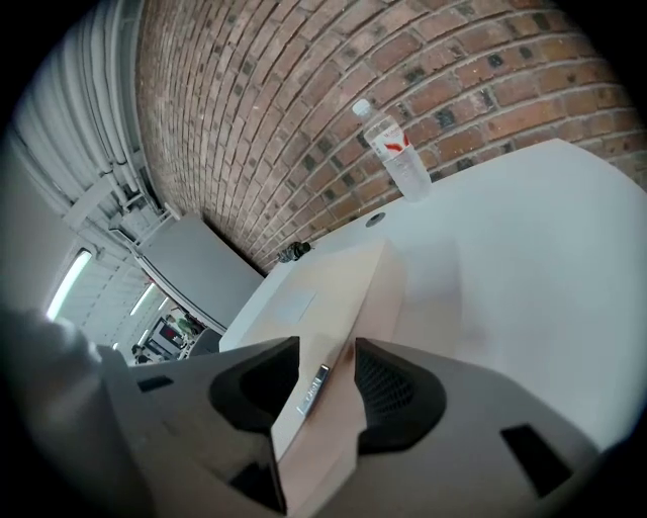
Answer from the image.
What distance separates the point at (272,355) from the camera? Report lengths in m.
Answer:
Estimated at 0.068 m.
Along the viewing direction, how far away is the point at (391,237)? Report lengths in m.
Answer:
It's 0.273 m away.
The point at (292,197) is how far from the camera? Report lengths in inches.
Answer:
That's 21.8 in.
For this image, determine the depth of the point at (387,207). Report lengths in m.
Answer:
0.373 m.
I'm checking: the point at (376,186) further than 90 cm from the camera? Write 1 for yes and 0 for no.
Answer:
0
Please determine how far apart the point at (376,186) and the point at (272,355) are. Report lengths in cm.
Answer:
Just about 44.6 cm.
